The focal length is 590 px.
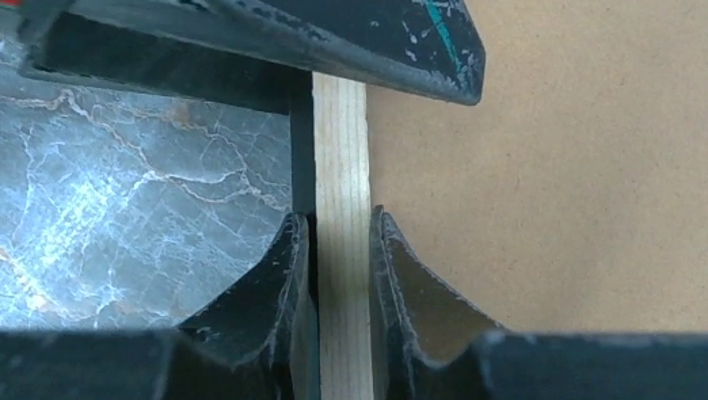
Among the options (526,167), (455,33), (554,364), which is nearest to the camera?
(554,364)

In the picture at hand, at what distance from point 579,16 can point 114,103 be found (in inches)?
8.28

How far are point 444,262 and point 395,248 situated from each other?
5.21 inches

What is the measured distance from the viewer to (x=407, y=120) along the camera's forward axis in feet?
0.824

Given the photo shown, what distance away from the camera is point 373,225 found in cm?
13.3

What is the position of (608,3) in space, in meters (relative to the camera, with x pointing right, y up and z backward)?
(0.119, 0.092, -0.268)

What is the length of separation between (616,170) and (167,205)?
0.641ft

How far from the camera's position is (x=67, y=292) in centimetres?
23.3

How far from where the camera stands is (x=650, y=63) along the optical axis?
0.269 m

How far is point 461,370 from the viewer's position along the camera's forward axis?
42mm

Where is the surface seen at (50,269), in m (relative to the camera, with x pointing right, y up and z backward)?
(-0.120, -0.027, -0.233)

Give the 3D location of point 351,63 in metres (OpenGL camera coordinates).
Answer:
(0.000, 0.024, -0.100)

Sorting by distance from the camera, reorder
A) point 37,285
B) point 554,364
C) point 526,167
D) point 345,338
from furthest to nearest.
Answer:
point 526,167, point 37,285, point 345,338, point 554,364

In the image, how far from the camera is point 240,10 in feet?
0.270

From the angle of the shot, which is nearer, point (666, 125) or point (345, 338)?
point (345, 338)

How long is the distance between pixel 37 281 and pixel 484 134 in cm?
19.4

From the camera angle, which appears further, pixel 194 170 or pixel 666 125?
pixel 666 125

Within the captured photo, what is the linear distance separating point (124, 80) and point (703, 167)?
0.250 m

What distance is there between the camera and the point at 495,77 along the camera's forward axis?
259 mm

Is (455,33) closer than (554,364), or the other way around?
(554,364)

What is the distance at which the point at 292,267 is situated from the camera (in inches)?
4.08

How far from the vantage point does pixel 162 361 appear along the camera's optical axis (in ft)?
0.116

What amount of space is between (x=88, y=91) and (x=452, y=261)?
16.5 cm
